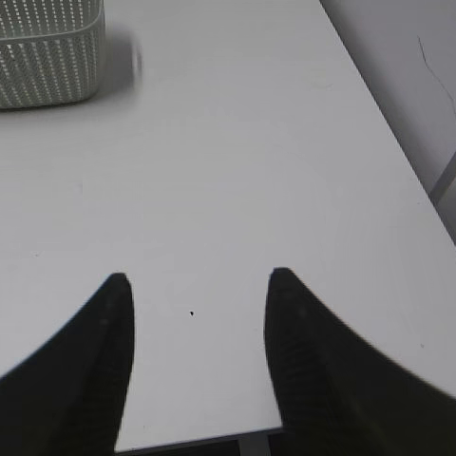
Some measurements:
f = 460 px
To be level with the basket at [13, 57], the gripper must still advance 15 inches.
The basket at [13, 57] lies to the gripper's left.
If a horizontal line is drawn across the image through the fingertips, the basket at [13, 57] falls above it.
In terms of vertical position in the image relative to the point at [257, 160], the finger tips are further down.
